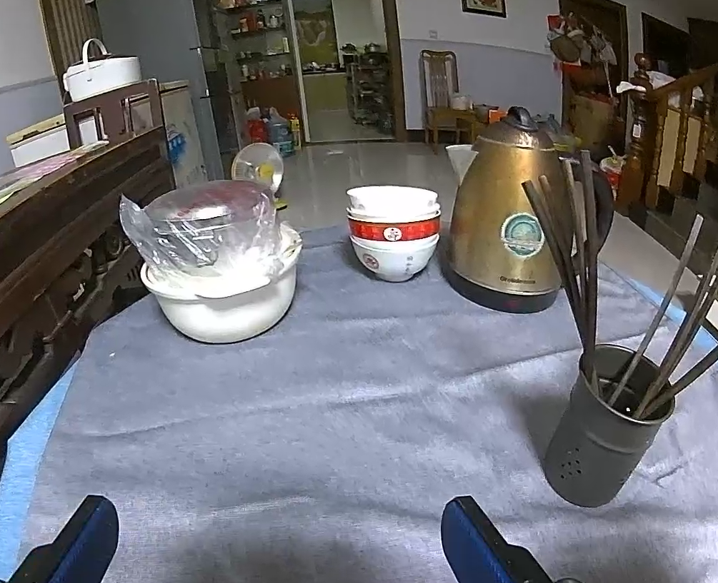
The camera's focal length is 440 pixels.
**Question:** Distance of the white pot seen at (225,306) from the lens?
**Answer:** 0.428 m.

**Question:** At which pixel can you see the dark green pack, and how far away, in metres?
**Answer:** I can't find the dark green pack in this picture.

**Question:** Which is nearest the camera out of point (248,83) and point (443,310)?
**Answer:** Point (443,310).

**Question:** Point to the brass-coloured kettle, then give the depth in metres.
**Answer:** (509,227), 0.477 m

